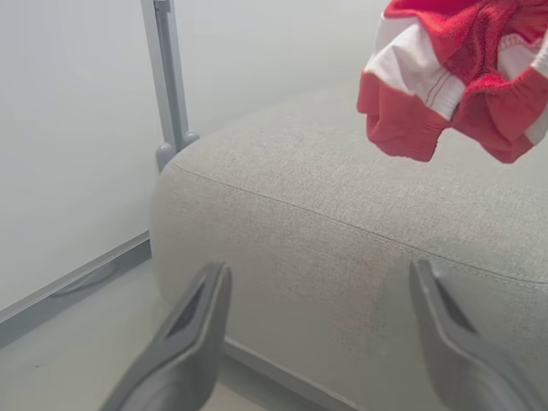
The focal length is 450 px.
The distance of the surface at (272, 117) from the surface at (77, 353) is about 47.6 centimetres.
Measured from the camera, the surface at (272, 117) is 62.4 centimetres away.
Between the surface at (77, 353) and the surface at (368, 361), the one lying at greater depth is the surface at (77, 353).
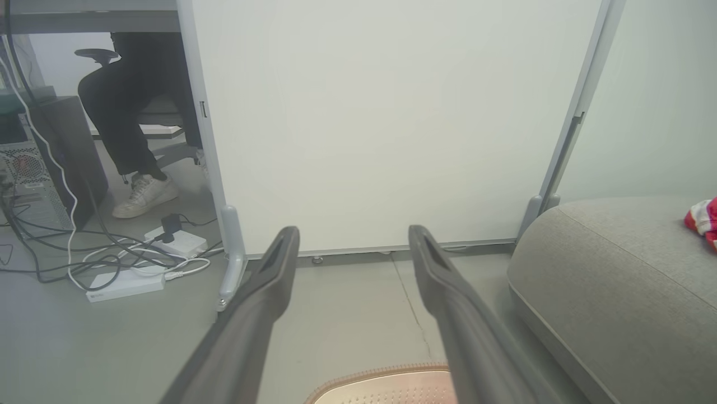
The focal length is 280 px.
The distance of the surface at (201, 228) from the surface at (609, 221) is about 120.6 centimetres.
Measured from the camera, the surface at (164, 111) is 101.7 centimetres away.
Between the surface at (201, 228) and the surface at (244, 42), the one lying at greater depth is the surface at (201, 228).
